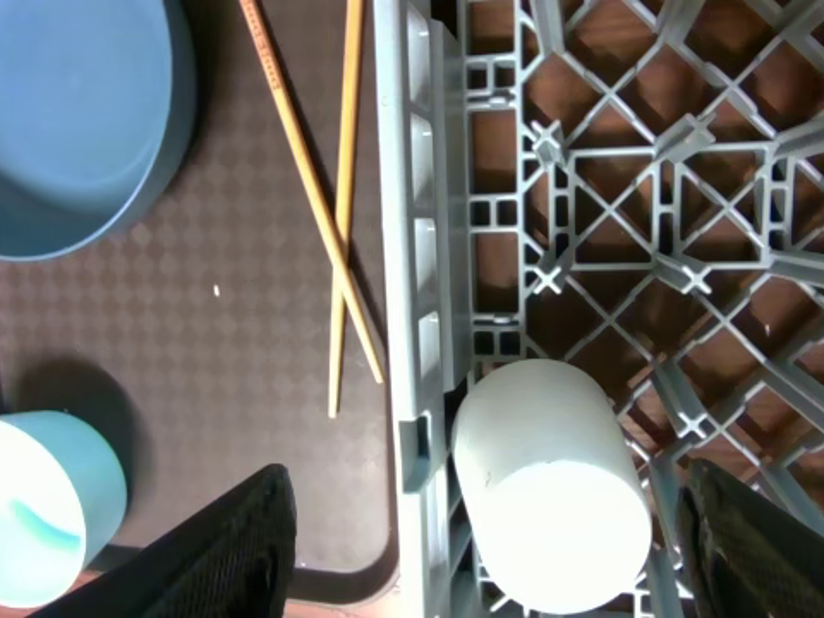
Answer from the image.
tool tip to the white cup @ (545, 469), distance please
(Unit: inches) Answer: approximately 3.5 inches
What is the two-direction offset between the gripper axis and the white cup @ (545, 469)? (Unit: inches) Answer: 0.8 inches right; 2.0 inches down
